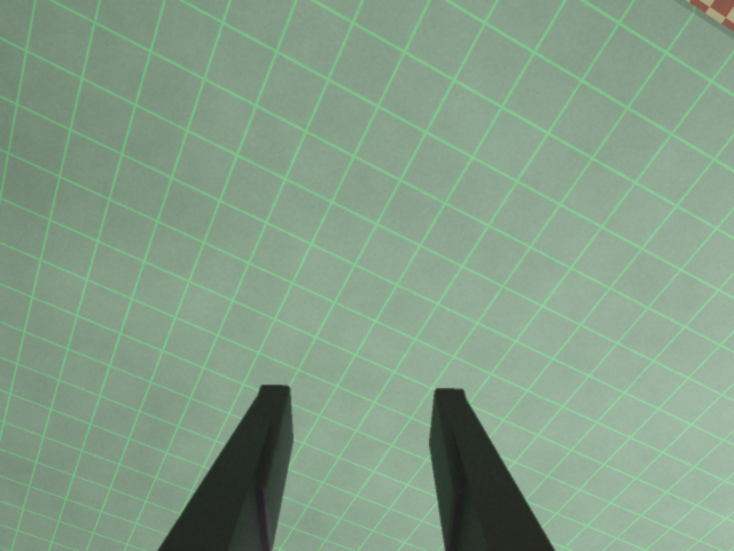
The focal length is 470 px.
The estimated depth of pixel [24, 299] from the camera is 160 mm.
Pixel [117, 168] and pixel [95, 161] are 6 mm apart.
Of pixel [39, 490] and pixel [185, 319], the one nearer the lens is pixel [185, 319].
